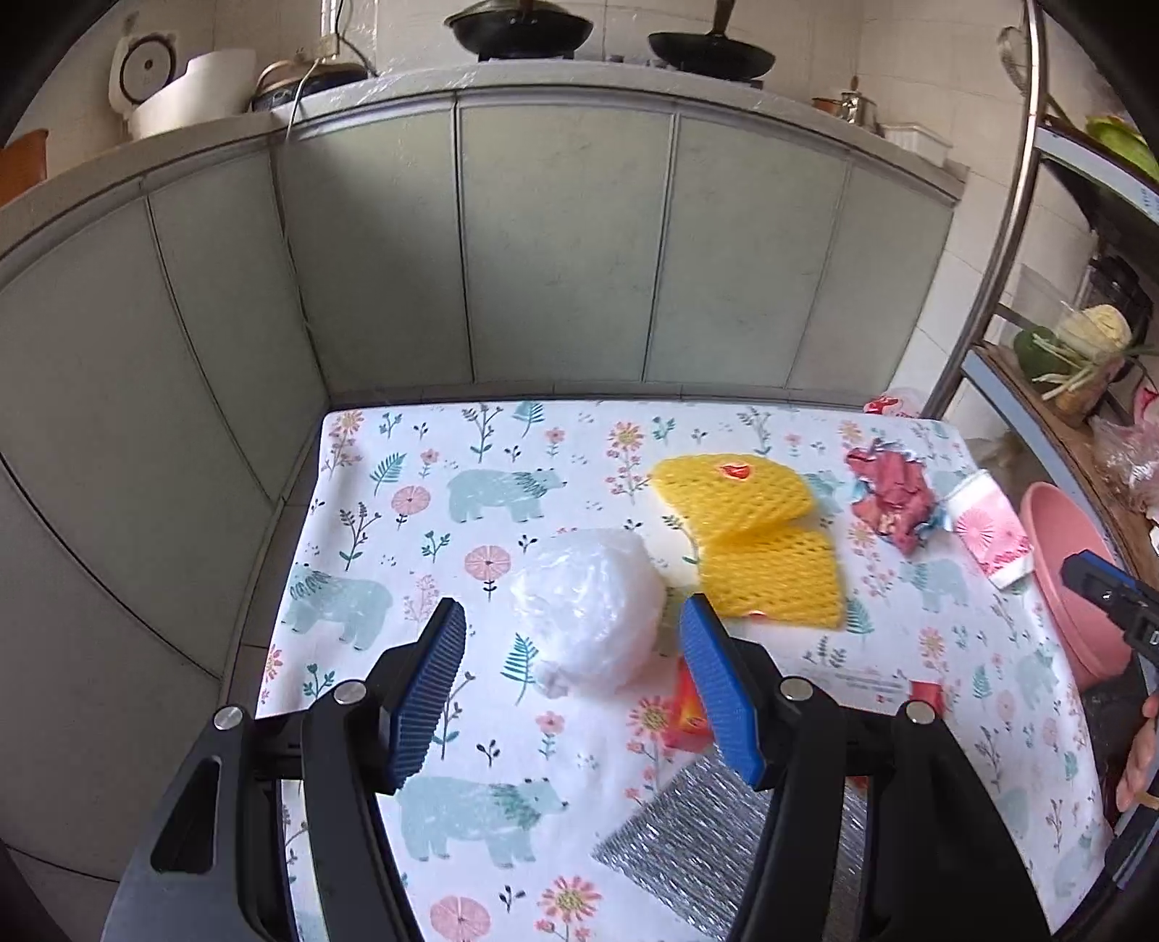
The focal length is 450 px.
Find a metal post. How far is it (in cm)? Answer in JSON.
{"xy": [951, 377], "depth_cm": 49.0}
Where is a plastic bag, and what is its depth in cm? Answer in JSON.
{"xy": [589, 590], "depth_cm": 15.1}
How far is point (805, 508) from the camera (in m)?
0.21
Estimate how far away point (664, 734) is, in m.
0.16
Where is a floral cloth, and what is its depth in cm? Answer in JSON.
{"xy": [432, 501], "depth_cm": 23.8}
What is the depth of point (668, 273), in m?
0.84
